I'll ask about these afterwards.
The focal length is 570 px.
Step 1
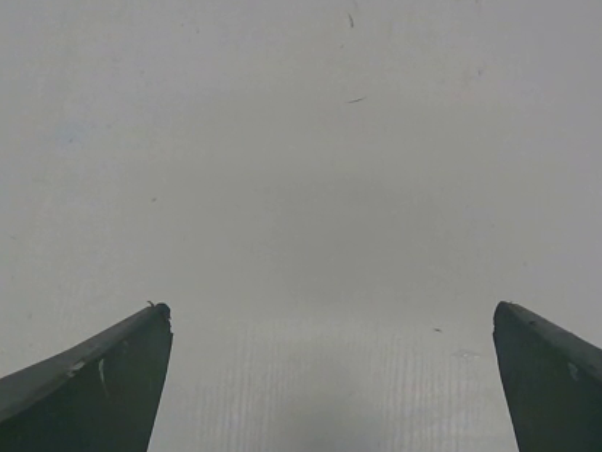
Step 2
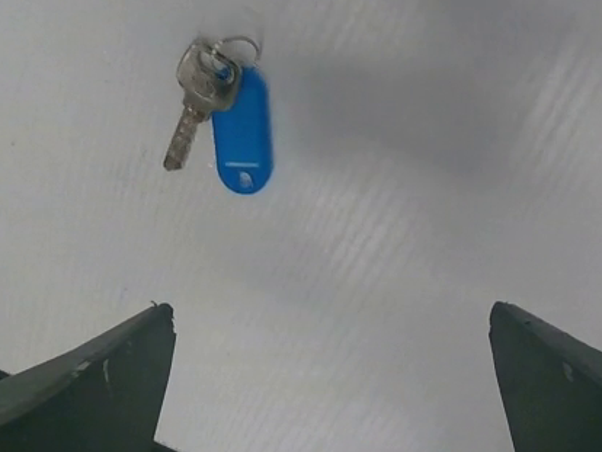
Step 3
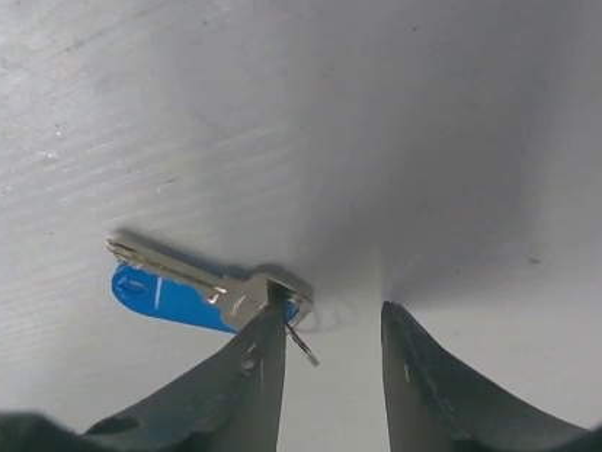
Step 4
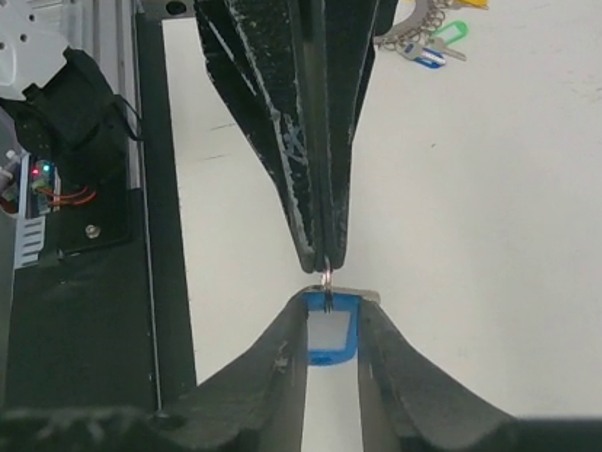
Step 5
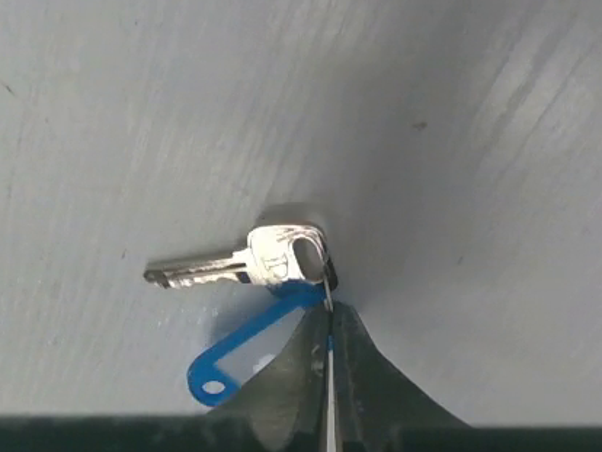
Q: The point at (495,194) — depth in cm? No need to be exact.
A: The point at (495,194) sits about 13 centimeters away.
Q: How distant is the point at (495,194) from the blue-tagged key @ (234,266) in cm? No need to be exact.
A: ~7 centimeters
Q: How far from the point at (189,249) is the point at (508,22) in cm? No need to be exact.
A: I'd say 9 centimeters.
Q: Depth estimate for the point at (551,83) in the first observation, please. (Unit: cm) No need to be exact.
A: I'd say 41 centimeters.
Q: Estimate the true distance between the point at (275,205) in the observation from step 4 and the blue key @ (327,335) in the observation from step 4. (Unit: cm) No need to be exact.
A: I'd say 43 centimeters.
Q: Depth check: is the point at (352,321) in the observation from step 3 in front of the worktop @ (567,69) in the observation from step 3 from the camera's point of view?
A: nope
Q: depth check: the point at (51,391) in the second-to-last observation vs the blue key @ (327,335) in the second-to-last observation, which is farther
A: I think the point at (51,391) in the second-to-last observation.
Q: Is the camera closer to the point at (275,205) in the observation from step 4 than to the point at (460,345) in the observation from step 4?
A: nope
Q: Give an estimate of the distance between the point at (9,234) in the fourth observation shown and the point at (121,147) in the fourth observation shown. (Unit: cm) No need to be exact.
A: roughly 14 centimeters
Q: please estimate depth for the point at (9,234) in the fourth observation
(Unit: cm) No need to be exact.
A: I'd say 59 centimeters.
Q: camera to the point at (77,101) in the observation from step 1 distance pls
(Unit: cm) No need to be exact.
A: It's 42 centimeters away.
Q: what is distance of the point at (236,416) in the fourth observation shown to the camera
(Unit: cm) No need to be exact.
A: 8 centimeters or so.
